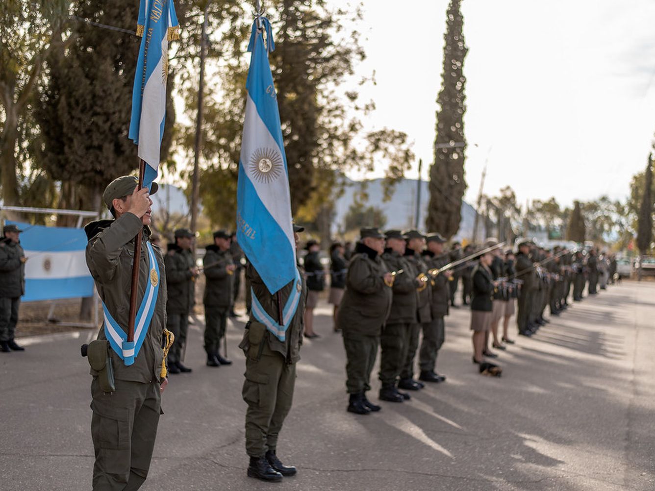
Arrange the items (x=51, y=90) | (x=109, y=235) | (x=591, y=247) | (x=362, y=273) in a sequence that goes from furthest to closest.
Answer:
(x=591, y=247)
(x=51, y=90)
(x=362, y=273)
(x=109, y=235)

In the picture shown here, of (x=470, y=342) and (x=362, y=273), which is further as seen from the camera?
(x=470, y=342)

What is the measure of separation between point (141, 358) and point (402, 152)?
69.8 ft

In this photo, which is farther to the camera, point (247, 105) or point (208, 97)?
point (208, 97)

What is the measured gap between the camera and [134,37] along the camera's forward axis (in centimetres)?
1349

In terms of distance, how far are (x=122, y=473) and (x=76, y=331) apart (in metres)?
9.69

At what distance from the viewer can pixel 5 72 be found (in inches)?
519

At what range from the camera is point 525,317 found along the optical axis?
51.4 feet

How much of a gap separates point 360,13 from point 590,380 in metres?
13.4

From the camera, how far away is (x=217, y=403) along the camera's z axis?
800cm

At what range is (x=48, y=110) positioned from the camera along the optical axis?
13.5 metres

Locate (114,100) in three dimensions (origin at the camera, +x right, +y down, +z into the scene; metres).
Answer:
(-3.81, -2.60, 13.30)

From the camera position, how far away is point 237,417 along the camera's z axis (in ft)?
24.3

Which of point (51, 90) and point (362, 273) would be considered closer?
point (362, 273)

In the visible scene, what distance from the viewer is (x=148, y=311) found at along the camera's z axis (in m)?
4.02

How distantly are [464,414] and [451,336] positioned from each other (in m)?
7.13

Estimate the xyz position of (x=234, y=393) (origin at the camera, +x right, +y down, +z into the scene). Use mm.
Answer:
(-1081, 1712, 8607)

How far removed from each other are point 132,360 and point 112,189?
0.93 meters

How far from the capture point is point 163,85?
4.39m

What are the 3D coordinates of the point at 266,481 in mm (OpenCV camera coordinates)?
(-444, 1720, 5412)

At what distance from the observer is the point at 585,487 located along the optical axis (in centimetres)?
548

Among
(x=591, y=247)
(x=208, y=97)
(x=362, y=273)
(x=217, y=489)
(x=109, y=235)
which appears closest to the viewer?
(x=109, y=235)

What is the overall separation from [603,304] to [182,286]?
21275mm
